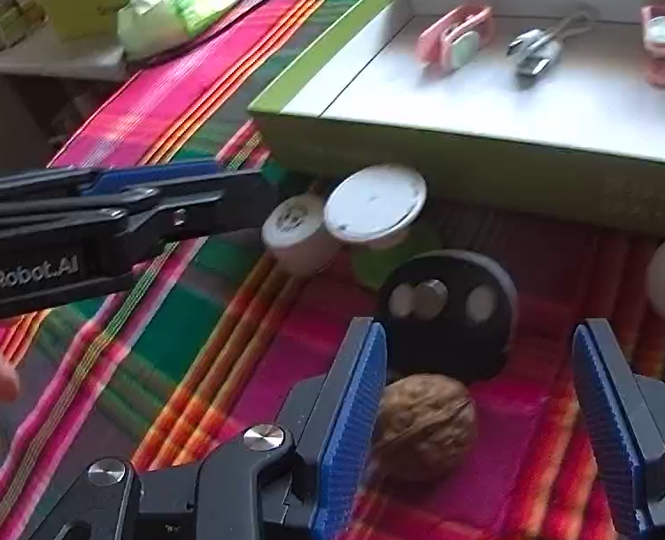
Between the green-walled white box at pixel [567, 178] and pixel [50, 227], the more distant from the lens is the green-walled white box at pixel [567, 178].
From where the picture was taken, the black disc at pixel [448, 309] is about 15 cm away.
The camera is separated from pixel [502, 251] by 18 cm.
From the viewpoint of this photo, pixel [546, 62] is 23 cm away.
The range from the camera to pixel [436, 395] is 14 cm.
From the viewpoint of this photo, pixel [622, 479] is 7 cm away.
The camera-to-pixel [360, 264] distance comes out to 20 cm.
